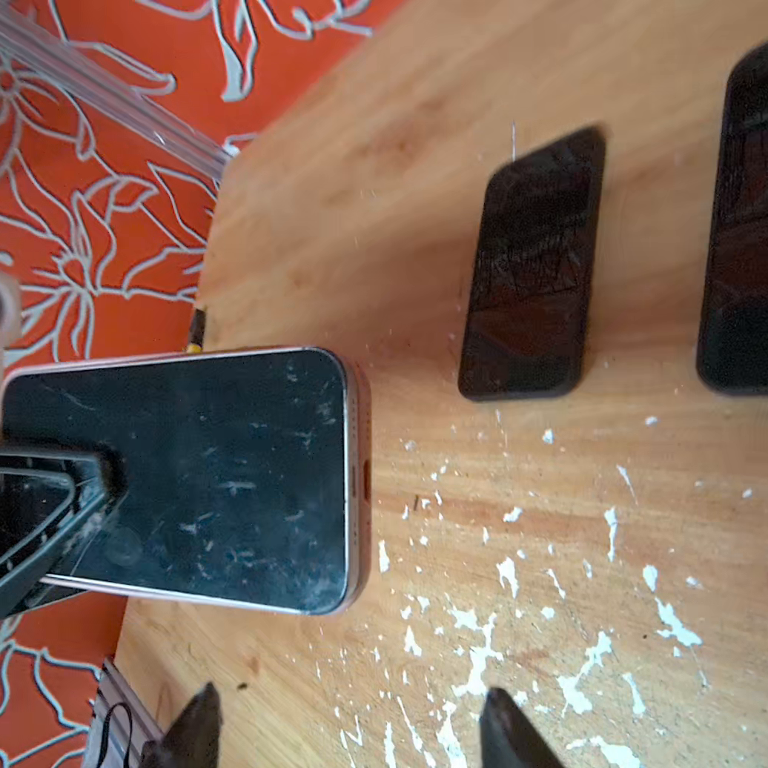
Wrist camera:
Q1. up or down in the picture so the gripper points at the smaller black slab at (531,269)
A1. up

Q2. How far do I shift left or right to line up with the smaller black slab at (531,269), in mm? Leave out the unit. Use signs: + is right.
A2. 110

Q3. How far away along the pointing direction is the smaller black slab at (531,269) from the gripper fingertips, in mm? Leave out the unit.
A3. 238

